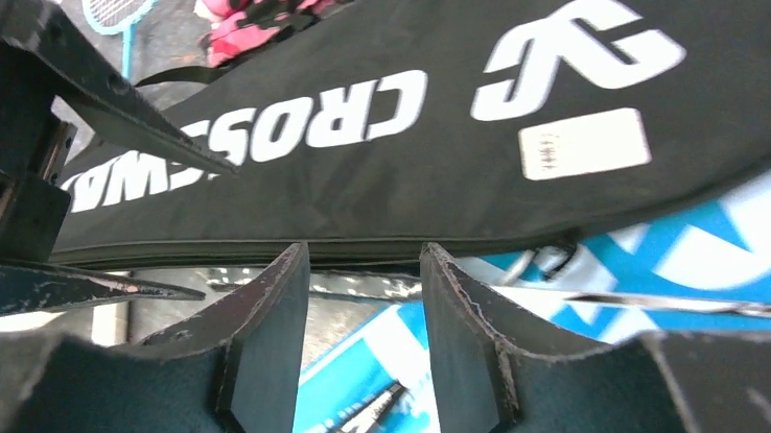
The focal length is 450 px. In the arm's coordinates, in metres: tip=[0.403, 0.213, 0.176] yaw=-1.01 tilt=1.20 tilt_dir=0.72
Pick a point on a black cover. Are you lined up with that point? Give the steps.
Black cover: pixel (699, 16)
Going straight down, the gripper lands at: (444, 284)
Offset right in the image ≈ 0.149 m
Offset up in the image ≈ 0.144 m
Image right, in the arm's axes = (cos(yaw), sin(yaw)) = (cos(-1.01), sin(-1.01)) = (0.532, -0.847)
Image up, in the arm's axes = (-sin(yaw), cos(yaw)) = (0.847, 0.532)
Move = offset right × image right + offset up × image up = 0.149 × (0.532, -0.847) + 0.144 × (0.847, 0.532) = (0.201, -0.050) m
Goal = tip + move = (0.403, 0.213) + (0.201, -0.050) = (0.604, 0.163) m
Length of the move = √(0.201² + (-0.050)²) = 0.207 m
Lined up (within 0.02 m)? 0.207 ≥ 0.02, so no
